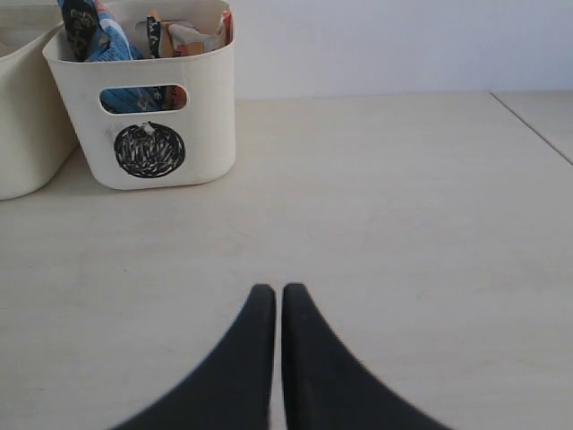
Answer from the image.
How far apart are the spot at <305, 367> and the spot at <533, 283> in real space, point to point? Answer: About 34.6 cm.
Estimate how far from the lens the spot at <357, 233> is. Answer: About 41.2 cm.
Guess how far the spot at <277, 114> is from the lens. Answer: About 63.0 cm.
Please tell me the depth of the spot at <314, 96> as seen from the camera. Answer: About 67.2 cm.
Identify whichever of the spot at <185, 81> and the spot at <333, 352> lies farther from the camera. Answer: The spot at <185, 81>.
i need the depth for the spot at <305, 367> Answer: About 7.7 cm.
